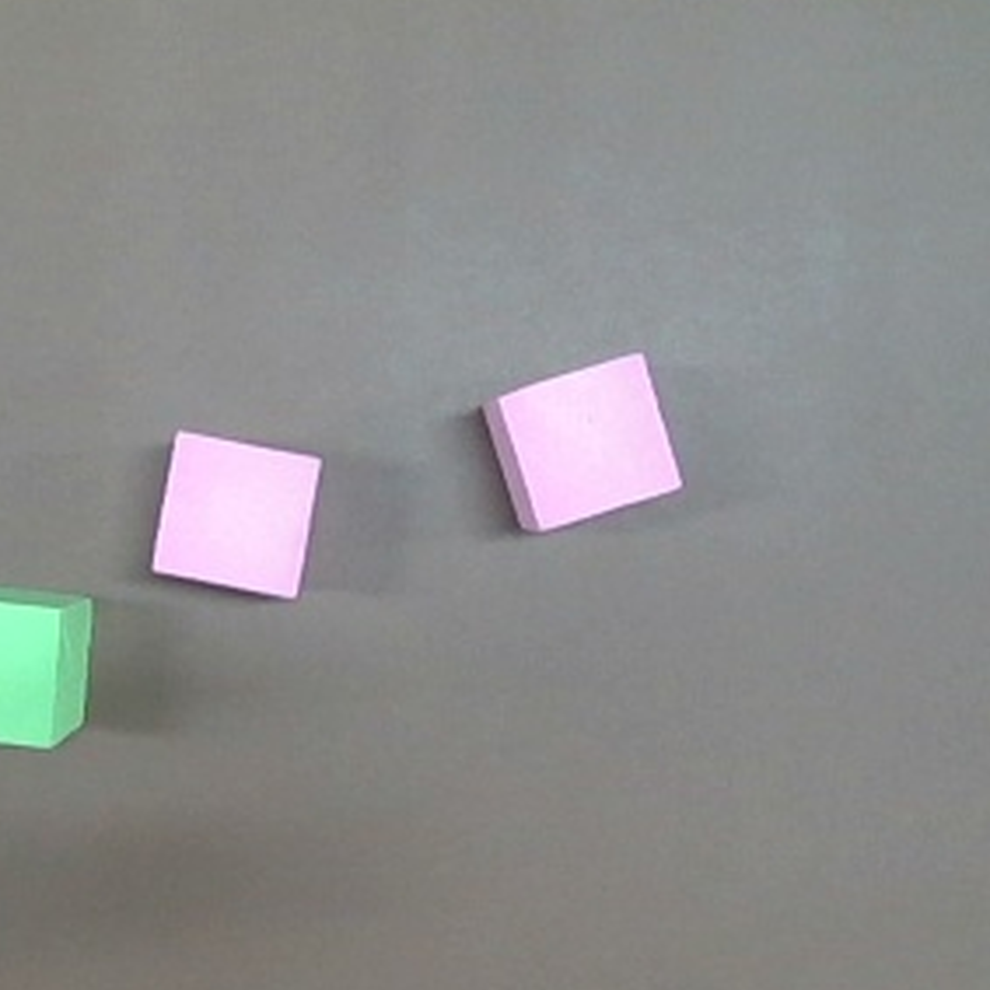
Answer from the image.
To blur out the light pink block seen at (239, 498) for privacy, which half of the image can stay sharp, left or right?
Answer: Right
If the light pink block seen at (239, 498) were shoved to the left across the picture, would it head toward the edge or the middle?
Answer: The edge
